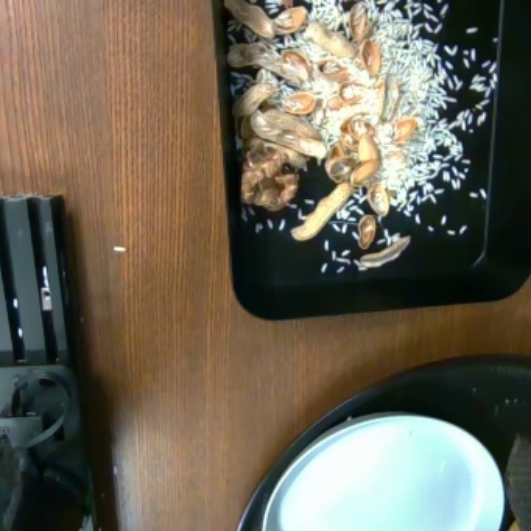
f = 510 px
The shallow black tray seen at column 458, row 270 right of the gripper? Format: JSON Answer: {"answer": true}
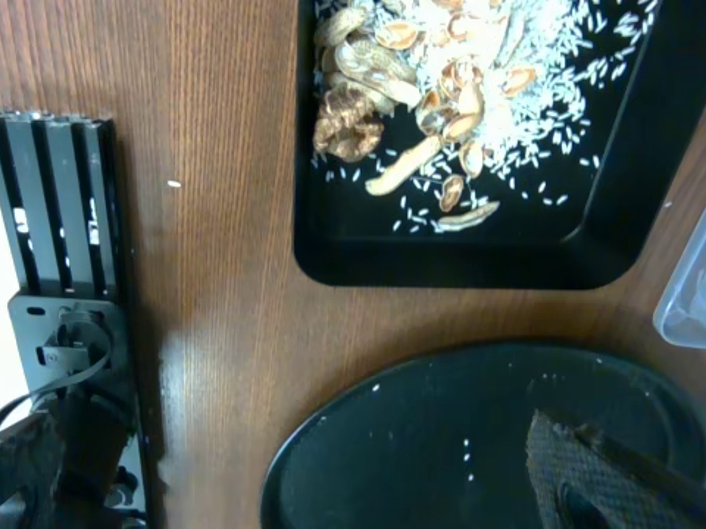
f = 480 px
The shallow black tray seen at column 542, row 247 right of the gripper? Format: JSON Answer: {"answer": true}
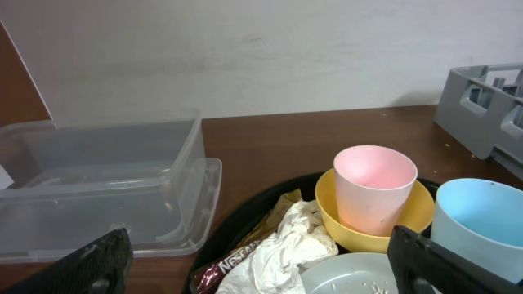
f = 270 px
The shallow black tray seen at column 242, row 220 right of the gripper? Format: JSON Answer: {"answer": false}
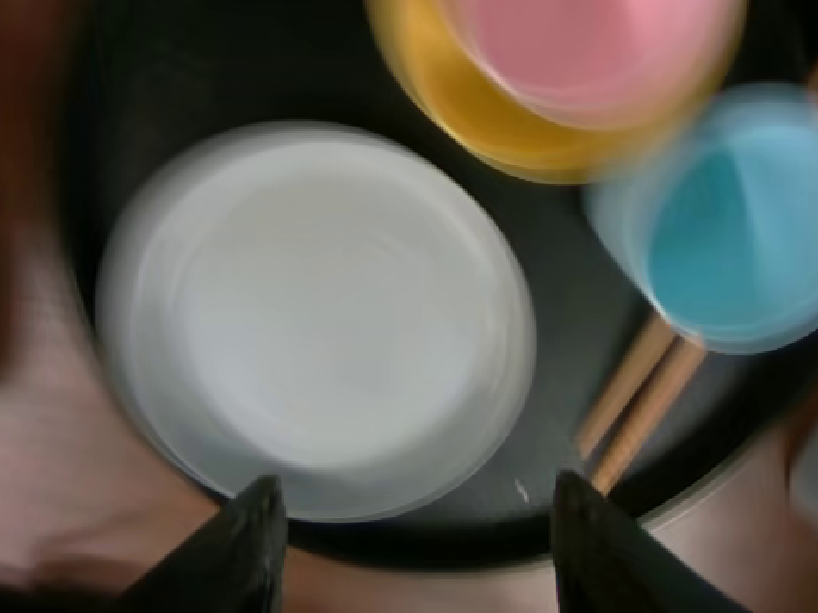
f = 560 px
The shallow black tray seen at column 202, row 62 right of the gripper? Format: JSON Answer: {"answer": false}
